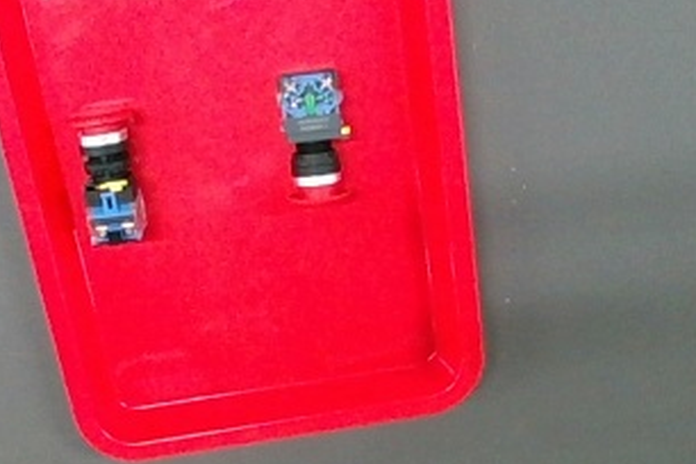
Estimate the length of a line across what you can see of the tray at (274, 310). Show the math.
Physical size ≈ 26.5 cm
Edge pixels: (19, 202), (460, 124)
Size in pixels = sqrt((460 - 19)^2 + (202 - 124)^2) = 448 px
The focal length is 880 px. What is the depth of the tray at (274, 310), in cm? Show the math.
Depth = focal length * physical size / size in pixels = 880 * 26.5 / 448 = 52.1 cm
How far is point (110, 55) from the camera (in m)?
0.522
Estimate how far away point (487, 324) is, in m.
0.581
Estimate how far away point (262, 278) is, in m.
0.568
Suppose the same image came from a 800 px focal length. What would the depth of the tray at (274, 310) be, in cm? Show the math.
Depth = focal length * physical size / size in pixels = 800 * 26.5 / 448 = 47.3 cm
